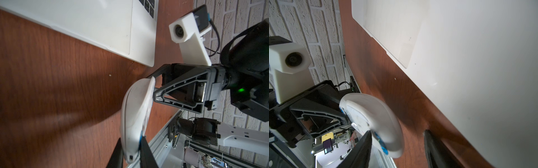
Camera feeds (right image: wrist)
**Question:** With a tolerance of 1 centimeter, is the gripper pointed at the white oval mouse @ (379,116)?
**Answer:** No

